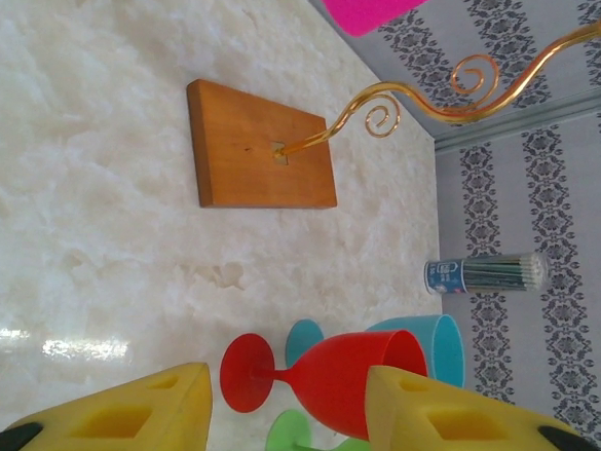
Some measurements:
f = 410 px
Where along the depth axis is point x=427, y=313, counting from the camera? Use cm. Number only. 77.5
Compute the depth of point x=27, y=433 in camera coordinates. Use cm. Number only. 5.9
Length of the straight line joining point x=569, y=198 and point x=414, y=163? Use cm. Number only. 31.1
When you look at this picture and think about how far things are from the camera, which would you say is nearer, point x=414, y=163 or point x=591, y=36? point x=591, y=36
